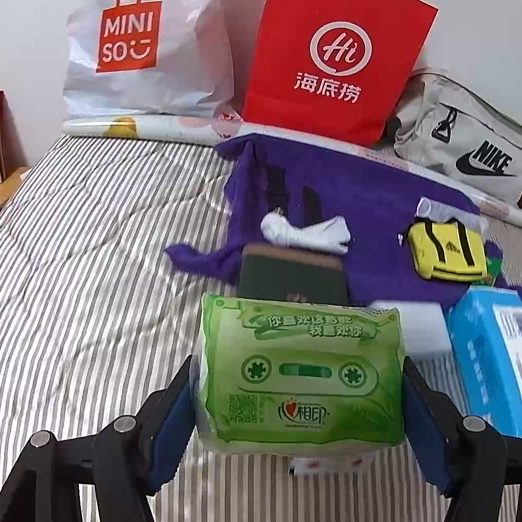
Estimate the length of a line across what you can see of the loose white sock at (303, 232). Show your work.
True size ≈ 9.0 cm
Edge pixels: (260, 229), (350, 236)
Size in pixels = √((350 - 260)² + (236 - 229)²) = 90 px
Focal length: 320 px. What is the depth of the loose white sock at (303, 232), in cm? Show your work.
Distance from the camera = focal length · true size / size in pixels = 320 · 9.0 / 90 = 32.0 cm
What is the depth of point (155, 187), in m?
0.318
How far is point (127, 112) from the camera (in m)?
0.328
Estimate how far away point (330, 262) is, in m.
0.237
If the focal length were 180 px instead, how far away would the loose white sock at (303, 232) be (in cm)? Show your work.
Distance from the camera = focal length · true size / size in pixels = 180 · 9.0 / 90 = 18.0 cm
